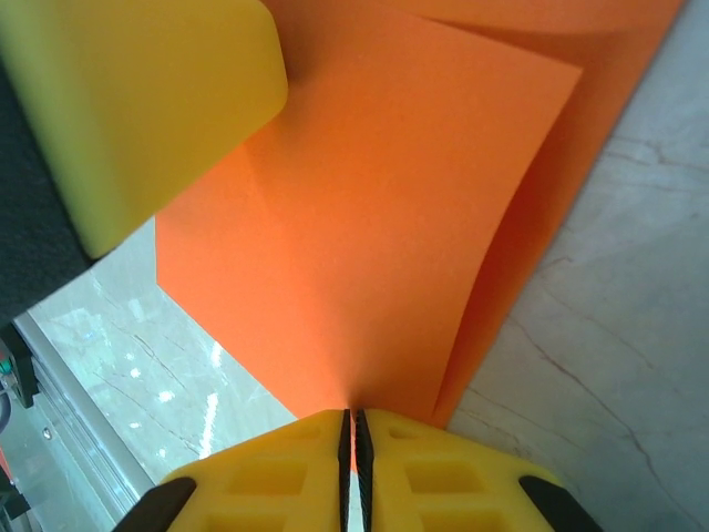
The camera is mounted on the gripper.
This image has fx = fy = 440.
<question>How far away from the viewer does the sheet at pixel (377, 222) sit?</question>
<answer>Approx. 7.3 centimetres.</answer>
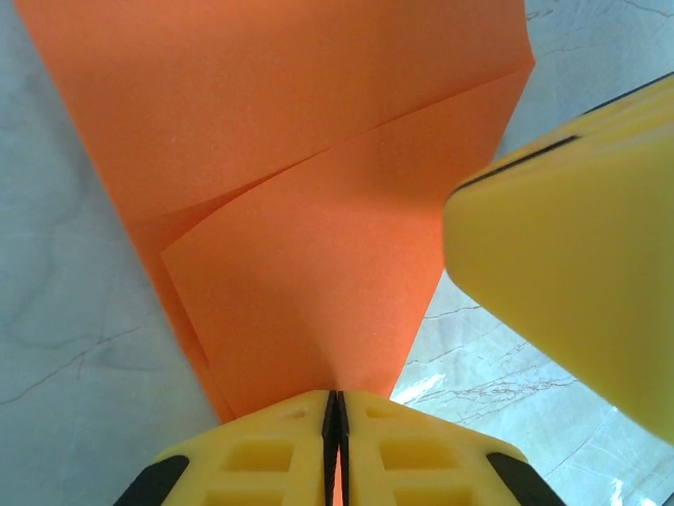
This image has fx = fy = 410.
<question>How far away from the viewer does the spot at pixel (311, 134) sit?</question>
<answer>Approx. 7.7 centimetres.</answer>
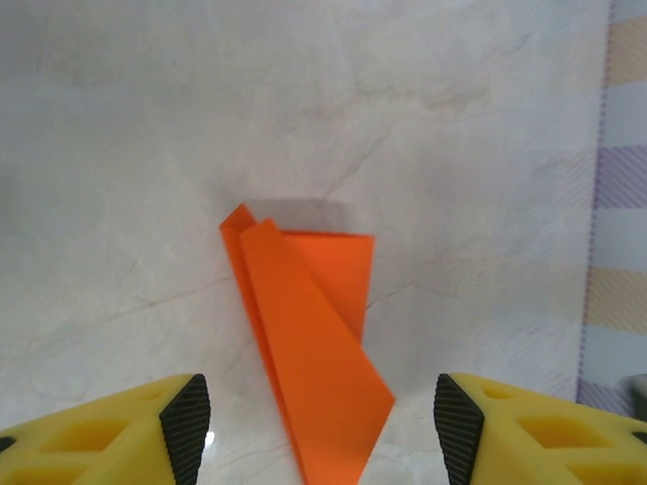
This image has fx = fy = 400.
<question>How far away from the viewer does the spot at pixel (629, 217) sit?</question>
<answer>Approx. 53.7 centimetres.</answer>
